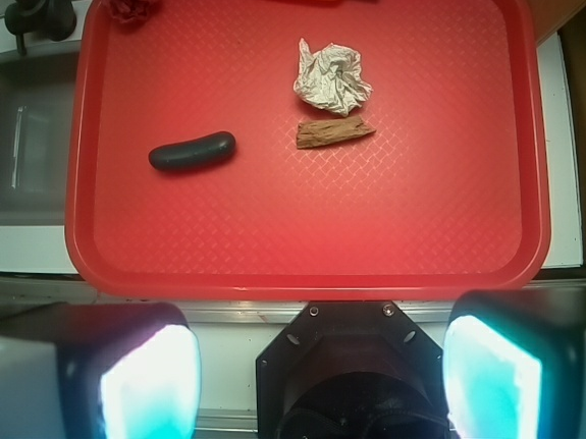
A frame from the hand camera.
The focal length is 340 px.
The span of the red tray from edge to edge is 0.263 m.
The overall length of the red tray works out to 0.410 m.
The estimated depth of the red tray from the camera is 0.284 m.
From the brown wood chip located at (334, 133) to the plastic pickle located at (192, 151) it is 0.119 m.
